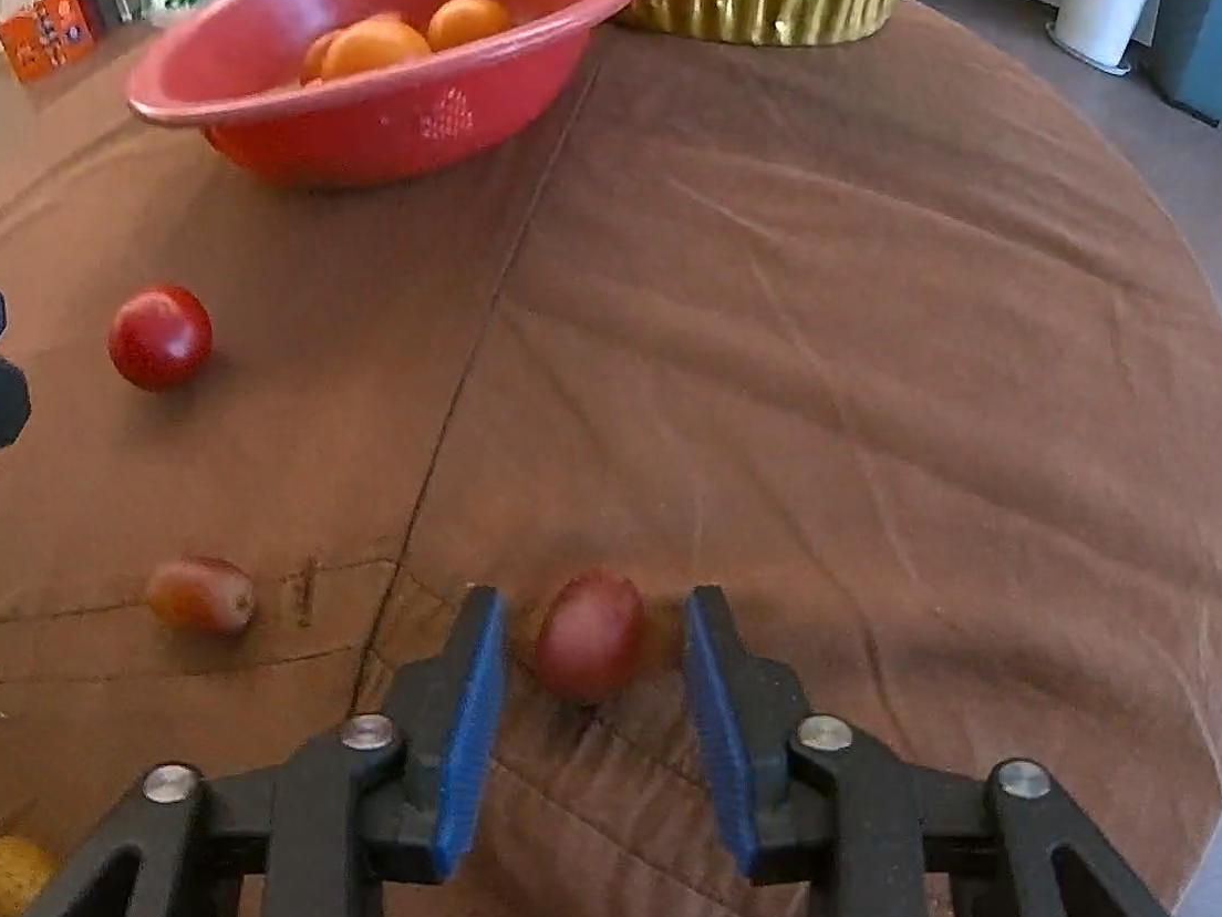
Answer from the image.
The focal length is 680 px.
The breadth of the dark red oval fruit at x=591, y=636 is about 1.9 centimetres.
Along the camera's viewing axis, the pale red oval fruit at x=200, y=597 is 12.1 centimetres out.
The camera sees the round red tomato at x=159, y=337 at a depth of 15.4 centimetres.
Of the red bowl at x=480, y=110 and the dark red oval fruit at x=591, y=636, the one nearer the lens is the dark red oval fruit.
